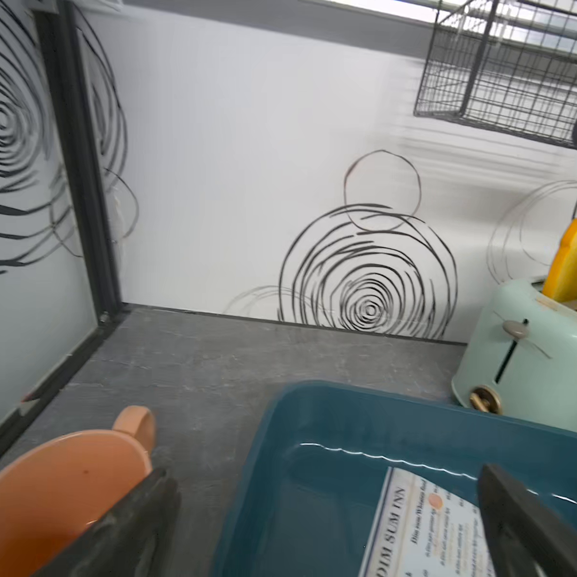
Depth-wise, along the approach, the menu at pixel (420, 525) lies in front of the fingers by 10.4 centimetres.
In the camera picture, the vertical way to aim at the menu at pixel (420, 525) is down.
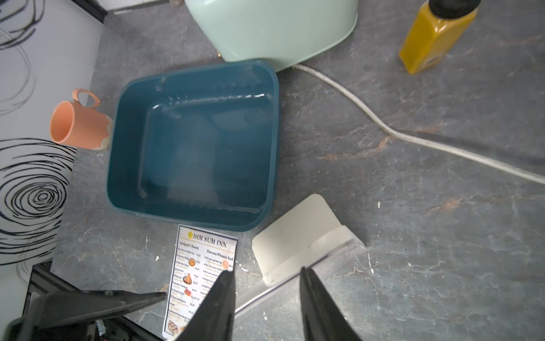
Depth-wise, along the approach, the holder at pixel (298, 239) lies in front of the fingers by 16.8 centimetres.
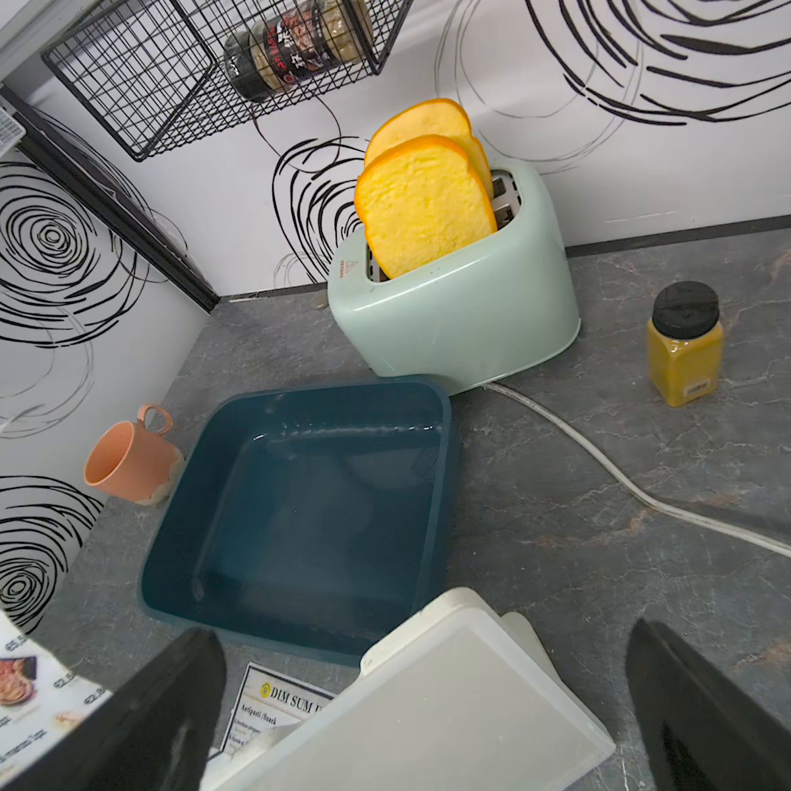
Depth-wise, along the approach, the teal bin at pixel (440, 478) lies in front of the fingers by 25.2 centimetres.
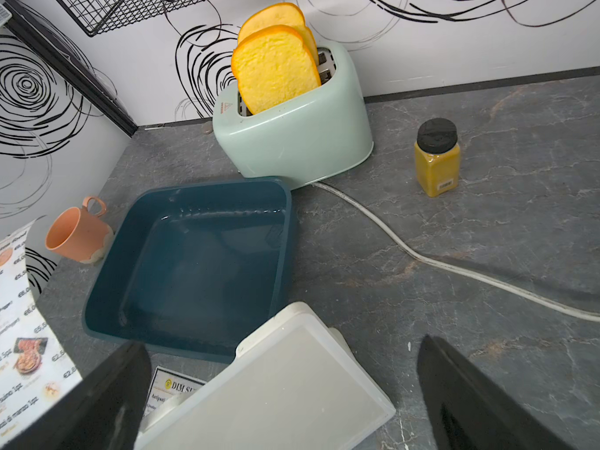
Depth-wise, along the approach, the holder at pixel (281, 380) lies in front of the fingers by 7.7 centimetres.
